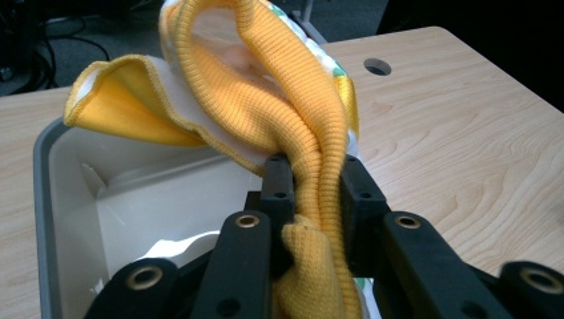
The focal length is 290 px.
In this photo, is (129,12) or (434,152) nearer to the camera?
(434,152)

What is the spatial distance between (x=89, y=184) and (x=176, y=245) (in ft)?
0.323

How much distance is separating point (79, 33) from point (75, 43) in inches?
2.87

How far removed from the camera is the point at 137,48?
1.439 meters

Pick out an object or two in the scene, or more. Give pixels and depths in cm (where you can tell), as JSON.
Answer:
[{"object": "grey bin", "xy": [51, 200], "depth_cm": 19.2}, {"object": "small garment", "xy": [280, 100]}]

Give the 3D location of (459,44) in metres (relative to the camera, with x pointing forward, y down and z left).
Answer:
(0.585, -0.236, -0.362)

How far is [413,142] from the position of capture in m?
0.394

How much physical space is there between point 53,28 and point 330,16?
5.112 feet

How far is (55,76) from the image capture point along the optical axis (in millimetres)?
1258

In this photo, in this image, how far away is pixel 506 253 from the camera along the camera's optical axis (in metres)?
0.312

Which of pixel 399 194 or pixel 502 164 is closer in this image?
pixel 399 194

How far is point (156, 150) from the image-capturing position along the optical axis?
29.3 cm

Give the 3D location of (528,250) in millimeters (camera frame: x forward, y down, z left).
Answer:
(318, 101, -273)

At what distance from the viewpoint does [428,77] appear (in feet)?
1.624

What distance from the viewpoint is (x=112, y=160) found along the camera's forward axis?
0.273 meters

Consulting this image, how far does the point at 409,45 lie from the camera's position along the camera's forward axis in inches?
21.65

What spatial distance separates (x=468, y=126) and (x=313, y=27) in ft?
5.000

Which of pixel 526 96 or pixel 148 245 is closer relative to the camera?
pixel 148 245
